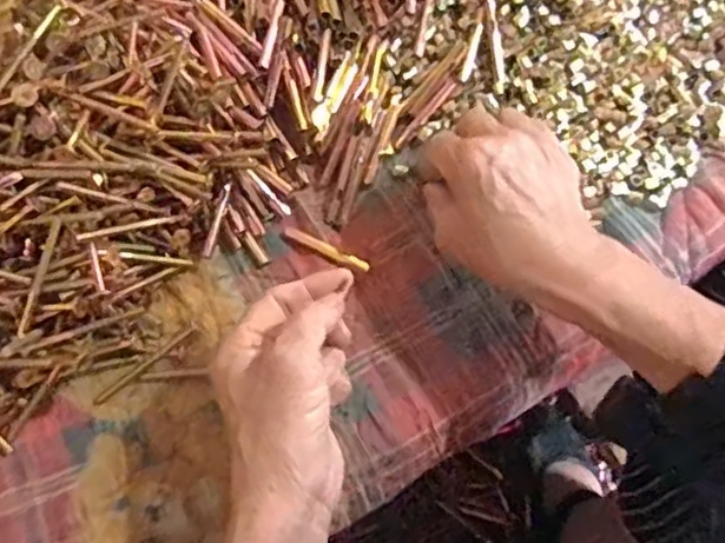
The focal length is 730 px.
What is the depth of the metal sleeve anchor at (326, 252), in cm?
44.8
